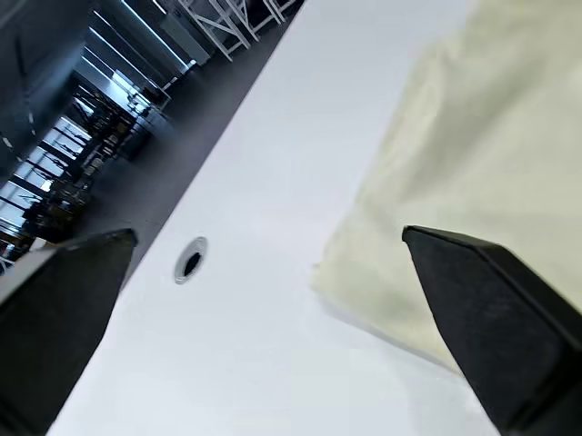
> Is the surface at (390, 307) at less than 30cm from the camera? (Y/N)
Y
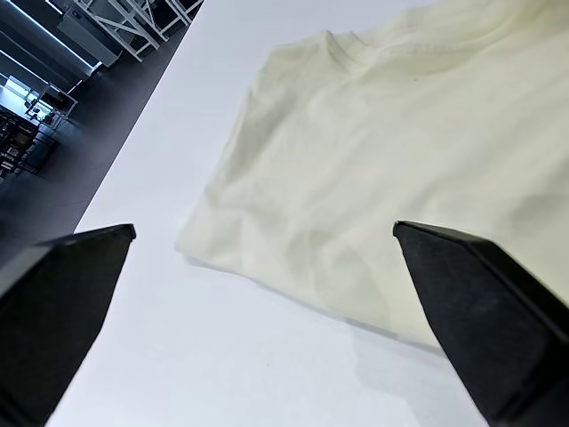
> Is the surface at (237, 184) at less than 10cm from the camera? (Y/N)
N
